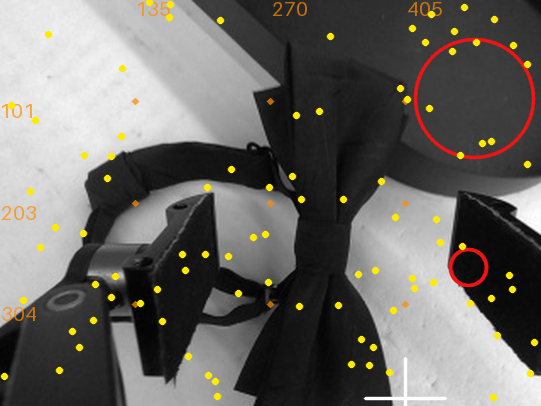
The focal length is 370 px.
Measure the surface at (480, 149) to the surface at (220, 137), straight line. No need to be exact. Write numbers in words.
One hundred eighteen millimetres
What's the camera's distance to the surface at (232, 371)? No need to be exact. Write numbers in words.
One hundred thirty-six millimetres
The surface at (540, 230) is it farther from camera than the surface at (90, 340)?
Yes
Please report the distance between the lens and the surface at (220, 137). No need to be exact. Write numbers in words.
One hundred sixty-two millimetres
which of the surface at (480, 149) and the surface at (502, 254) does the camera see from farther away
The surface at (480, 149)
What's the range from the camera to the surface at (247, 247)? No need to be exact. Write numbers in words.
One hundred forty-nine millimetres
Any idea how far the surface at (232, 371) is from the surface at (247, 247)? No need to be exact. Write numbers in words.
Forty-six millimetres
